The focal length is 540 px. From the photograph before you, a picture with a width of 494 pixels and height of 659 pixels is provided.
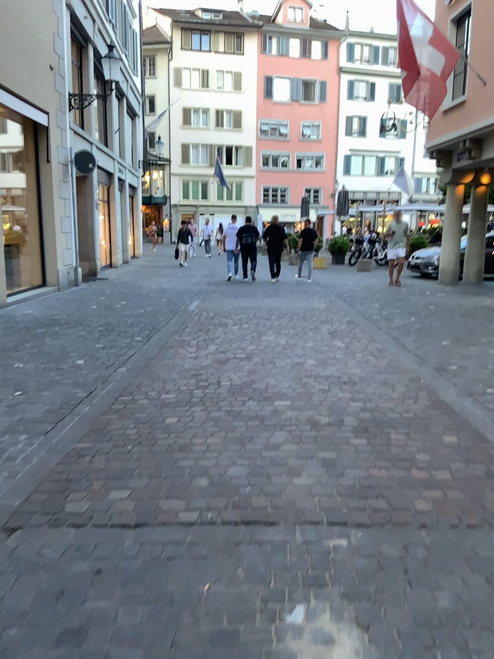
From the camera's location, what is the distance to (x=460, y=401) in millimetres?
4195

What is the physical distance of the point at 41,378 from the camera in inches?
185

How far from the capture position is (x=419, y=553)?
216cm

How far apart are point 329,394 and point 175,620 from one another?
2712mm

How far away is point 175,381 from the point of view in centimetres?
470

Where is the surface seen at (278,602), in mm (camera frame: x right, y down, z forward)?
(109, 952, 1852)

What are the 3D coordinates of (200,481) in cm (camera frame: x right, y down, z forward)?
(-23, 82, 280)

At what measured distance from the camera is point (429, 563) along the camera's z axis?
208cm

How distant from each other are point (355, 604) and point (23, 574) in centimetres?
122

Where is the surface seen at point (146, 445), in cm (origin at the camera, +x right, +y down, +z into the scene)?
(-60, 74, 330)

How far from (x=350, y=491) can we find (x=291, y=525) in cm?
45

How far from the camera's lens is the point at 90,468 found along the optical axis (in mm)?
2982

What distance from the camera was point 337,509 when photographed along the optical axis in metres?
2.50

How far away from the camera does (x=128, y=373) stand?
499 centimetres

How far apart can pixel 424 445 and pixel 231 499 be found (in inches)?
52.8

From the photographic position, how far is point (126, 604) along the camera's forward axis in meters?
1.85

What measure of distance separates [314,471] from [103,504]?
1092mm
